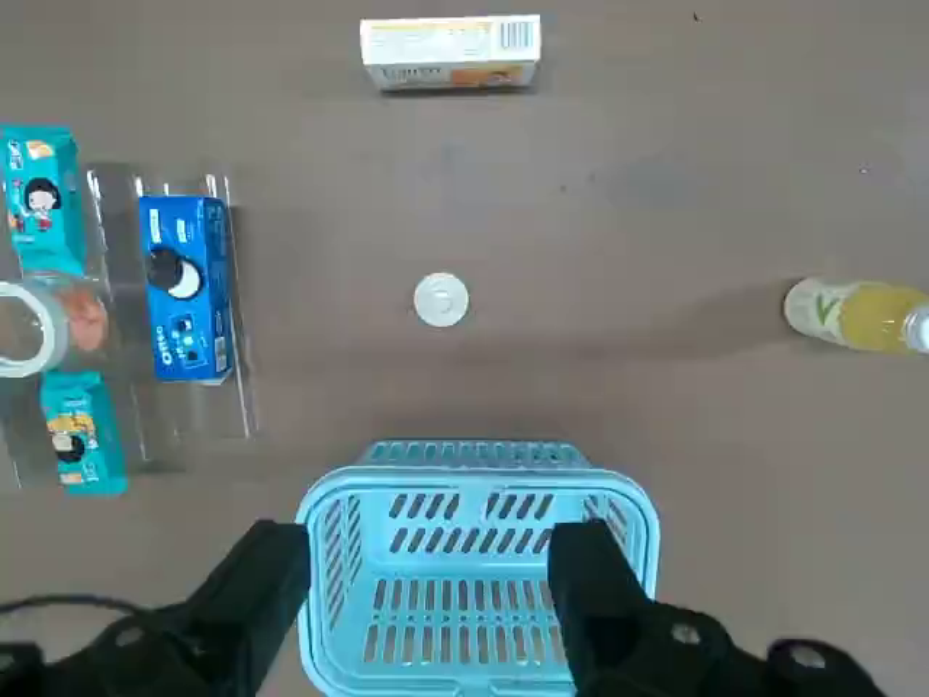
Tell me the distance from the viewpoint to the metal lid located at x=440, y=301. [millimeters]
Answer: 618 mm
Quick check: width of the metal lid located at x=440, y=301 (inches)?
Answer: 2.4 in
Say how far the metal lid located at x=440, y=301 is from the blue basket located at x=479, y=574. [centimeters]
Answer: 33.5 cm
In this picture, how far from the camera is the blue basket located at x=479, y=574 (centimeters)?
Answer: 68.1 cm
